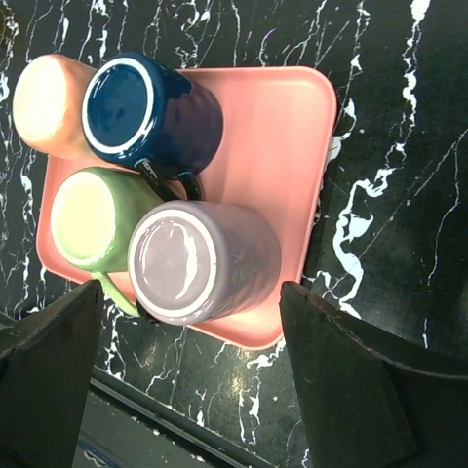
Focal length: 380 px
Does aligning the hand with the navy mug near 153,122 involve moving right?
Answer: No
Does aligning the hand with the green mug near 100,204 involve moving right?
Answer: No
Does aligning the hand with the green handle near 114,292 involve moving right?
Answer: No
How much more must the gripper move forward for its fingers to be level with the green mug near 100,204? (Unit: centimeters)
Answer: 11.9 centimeters
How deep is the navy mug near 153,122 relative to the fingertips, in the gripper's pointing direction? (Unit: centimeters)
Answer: 14.9 centimeters
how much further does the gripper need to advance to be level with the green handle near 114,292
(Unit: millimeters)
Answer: 83 millimeters
